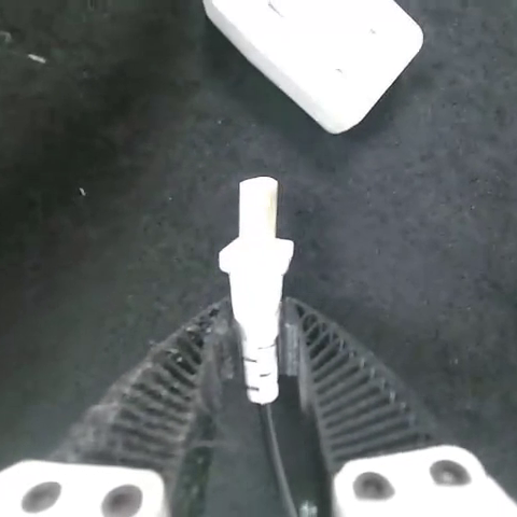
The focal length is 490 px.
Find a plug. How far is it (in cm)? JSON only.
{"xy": [257, 282], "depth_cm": 11.2}
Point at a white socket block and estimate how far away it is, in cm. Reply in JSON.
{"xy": [316, 50], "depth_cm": 11.1}
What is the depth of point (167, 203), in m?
0.132
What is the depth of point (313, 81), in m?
0.112
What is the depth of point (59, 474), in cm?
7.3
